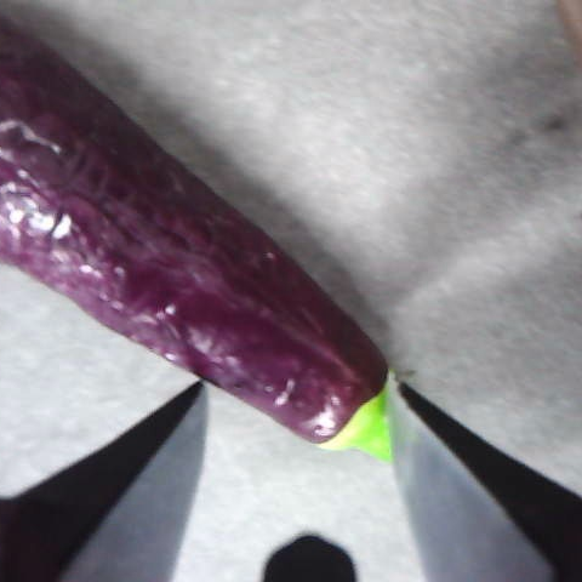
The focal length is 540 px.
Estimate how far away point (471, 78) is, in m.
0.133
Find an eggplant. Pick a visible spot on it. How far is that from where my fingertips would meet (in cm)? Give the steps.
Where the fingertips would meet: at (306, 420), depth ≈ 12.3 cm
Eggplant: at (27, 164), depth ≈ 10.5 cm
Forward = object depth − fingertip depth = 10.5 − 12.3 = -1.8 cm
Right of the fingertips ≈ -5.3 cm
Down from the fingertips ≈ -5.4 cm
Straight-line distance = √(forward² + right² + down²) = √((-1.8)² + (-5.3)² + (-5.4)²) = 7.8 cm
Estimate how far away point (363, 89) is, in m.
0.134
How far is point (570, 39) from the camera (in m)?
0.130
